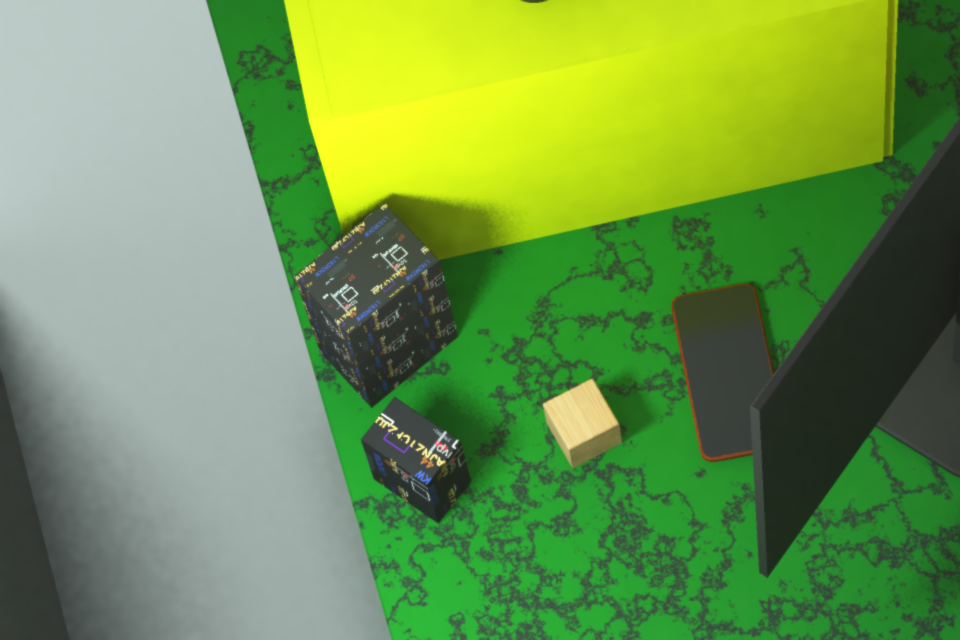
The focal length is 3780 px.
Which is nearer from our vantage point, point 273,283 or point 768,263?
point 768,263

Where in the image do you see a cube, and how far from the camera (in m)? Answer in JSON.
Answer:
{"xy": [582, 423], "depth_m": 3.107}

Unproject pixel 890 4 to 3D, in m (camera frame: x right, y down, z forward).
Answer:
(0.322, -0.248, 2.963)

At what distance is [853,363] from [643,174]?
0.391m

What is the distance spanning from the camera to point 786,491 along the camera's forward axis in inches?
112.75

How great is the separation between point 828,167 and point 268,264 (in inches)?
36.15

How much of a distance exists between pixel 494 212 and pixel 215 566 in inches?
32.13

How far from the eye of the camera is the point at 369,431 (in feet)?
10.061

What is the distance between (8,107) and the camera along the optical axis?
13.335 feet

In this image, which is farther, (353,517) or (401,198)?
(353,517)

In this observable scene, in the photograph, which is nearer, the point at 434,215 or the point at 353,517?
the point at 434,215

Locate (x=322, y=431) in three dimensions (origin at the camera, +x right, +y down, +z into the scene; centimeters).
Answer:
(-16.2, 11.5, 389.1)

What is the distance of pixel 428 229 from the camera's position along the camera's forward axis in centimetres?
316.4

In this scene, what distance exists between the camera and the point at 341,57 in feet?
9.712

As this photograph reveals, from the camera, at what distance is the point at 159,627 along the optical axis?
382.6 cm

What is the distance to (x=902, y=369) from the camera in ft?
9.811

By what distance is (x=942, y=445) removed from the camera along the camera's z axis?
3112 millimetres

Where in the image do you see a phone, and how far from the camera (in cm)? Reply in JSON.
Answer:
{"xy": [722, 365], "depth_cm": 315.7}

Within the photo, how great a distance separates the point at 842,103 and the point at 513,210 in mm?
290
